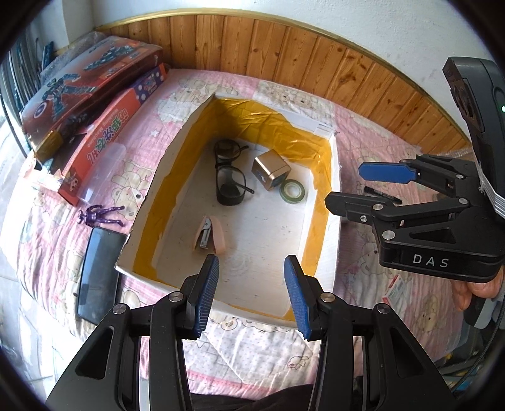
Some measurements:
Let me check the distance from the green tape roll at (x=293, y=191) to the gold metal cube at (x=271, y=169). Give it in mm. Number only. 65
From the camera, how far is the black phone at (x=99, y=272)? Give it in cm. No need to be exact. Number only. 24
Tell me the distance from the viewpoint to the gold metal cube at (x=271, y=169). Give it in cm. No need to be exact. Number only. 32
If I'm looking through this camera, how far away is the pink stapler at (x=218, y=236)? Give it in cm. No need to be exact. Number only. 29
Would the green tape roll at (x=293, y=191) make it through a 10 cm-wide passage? yes
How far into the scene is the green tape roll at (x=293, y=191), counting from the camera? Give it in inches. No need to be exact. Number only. 14
